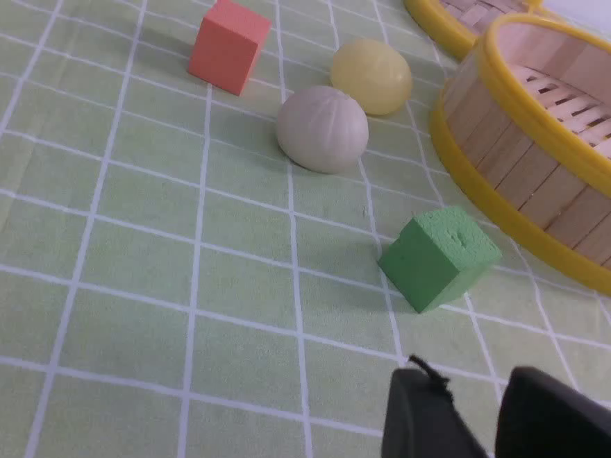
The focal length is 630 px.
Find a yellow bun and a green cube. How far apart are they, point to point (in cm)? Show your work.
Yellow bun: pixel (369, 68), depth ≈ 38.8 cm
Green cube: pixel (442, 252), depth ≈ 28.0 cm
Offset in the image plane ≈ 11.5 cm
Depth offset = 38.8 - 28.0 = 10.8 cm
Total distance = √(offset in the image plane² + depth offset²) = √(11.5² + 10.8²) = 15.8 cm
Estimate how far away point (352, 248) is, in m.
0.314
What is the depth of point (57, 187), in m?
0.275
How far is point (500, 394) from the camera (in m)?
0.279
